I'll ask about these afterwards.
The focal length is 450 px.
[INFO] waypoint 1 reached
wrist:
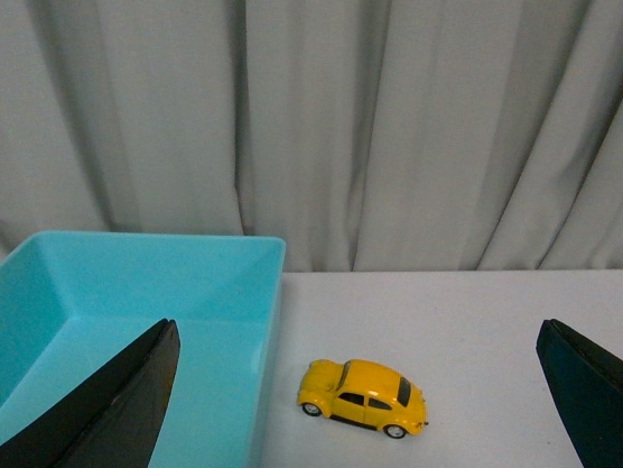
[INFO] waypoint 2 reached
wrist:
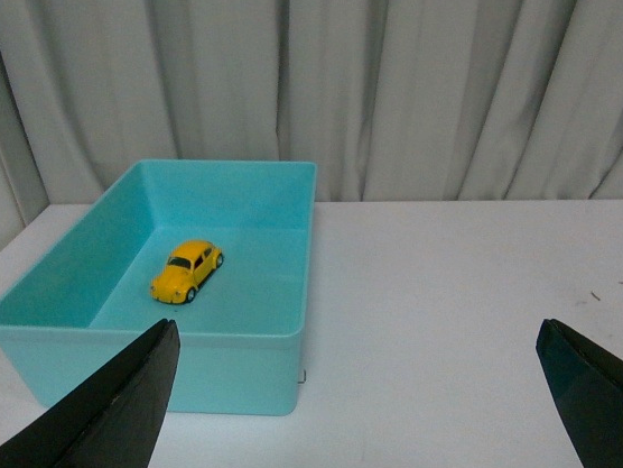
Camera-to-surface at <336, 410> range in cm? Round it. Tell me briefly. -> Close to 38 centimetres.
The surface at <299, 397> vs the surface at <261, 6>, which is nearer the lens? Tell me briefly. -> The surface at <299, 397> is nearer the lens.
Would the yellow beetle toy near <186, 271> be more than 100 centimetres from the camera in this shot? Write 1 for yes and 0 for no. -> 0
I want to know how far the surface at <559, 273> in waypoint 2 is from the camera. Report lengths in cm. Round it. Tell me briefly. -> Around 56 centimetres.
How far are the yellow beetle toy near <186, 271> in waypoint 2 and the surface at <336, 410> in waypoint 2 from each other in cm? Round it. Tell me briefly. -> It's about 21 centimetres.
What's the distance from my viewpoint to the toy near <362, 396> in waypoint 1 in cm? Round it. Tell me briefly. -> The depth is 35 centimetres.
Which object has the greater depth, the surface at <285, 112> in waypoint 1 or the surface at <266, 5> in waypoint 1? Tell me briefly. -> The surface at <285, 112> in waypoint 1 lies farther out.
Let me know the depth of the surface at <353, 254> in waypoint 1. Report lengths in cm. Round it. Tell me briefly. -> Close to 54 centimetres.
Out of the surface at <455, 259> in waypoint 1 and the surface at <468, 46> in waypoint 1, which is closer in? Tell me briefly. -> the surface at <468, 46> in waypoint 1
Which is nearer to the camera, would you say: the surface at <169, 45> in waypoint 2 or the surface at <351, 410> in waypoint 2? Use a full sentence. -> The surface at <351, 410> in waypoint 2 is closer to the camera.
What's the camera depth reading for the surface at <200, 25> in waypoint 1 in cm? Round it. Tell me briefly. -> 37 centimetres or so.
